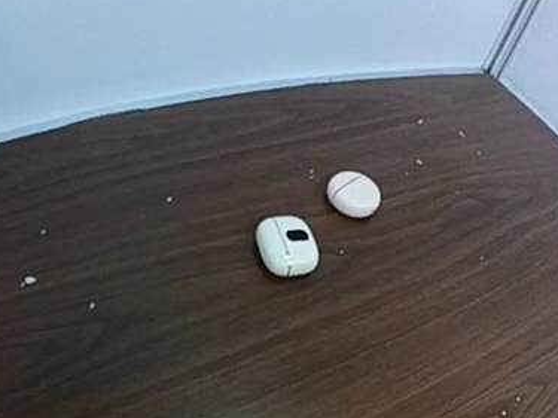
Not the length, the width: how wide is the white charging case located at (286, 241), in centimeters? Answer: The white charging case located at (286, 241): about 4.4 centimeters.
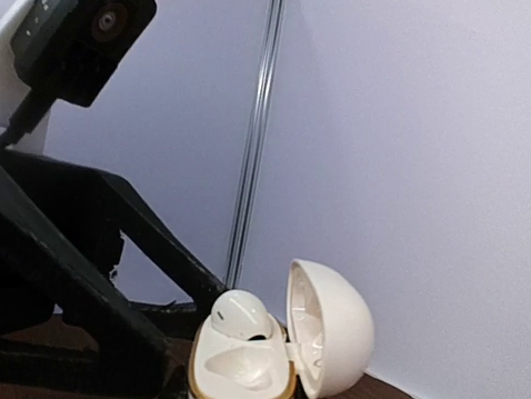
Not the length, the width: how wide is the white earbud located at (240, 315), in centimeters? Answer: The white earbud located at (240, 315): about 1.4 centimeters.
